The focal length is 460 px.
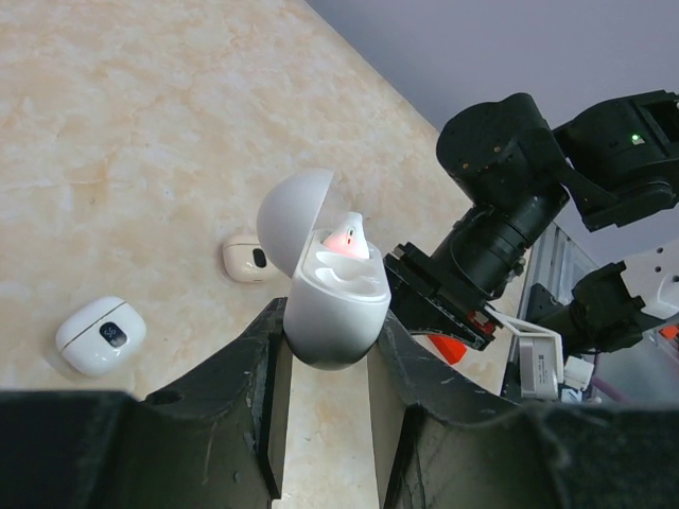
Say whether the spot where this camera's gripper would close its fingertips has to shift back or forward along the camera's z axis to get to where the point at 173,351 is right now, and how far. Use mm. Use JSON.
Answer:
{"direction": "forward", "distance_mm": 196}

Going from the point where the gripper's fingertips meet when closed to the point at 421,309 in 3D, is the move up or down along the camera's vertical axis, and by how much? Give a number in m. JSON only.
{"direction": "down", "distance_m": 0.024}

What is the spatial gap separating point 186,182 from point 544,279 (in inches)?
22.51

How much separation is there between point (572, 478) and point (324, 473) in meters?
0.371

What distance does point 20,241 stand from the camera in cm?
32.1

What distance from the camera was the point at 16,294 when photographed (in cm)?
30.3

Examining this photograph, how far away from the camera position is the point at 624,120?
318 millimetres

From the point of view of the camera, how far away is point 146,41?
49.7 cm

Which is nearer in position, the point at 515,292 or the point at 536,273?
the point at 515,292

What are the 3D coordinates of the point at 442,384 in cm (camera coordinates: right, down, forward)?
(1.8, 2.3, 8.2)

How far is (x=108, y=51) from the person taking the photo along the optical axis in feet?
1.504

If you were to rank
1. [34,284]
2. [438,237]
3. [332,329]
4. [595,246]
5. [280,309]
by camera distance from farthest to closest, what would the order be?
1. [595,246]
2. [438,237]
3. [34,284]
4. [280,309]
5. [332,329]

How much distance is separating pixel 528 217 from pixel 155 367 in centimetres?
29.7

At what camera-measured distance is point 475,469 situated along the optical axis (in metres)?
0.044

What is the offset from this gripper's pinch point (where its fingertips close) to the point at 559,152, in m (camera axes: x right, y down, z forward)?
(0.149, -0.087, 0.156)

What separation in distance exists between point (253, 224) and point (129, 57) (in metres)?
0.223

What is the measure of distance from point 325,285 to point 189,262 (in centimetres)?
31.4

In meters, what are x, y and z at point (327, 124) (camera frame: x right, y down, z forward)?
(-0.017, -0.174, 0.613)

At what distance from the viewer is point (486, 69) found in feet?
2.528

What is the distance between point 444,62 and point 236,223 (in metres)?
0.537

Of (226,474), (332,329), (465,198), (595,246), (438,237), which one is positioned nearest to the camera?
(226,474)

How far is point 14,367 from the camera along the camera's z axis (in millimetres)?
281

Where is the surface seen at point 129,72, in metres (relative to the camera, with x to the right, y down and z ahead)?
(-0.215, -0.187, 0.462)

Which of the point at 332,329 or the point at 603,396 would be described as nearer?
the point at 332,329

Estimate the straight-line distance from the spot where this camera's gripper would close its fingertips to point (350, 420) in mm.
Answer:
284

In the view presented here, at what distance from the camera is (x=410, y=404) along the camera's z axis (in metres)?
0.070

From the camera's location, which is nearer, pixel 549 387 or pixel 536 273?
pixel 549 387
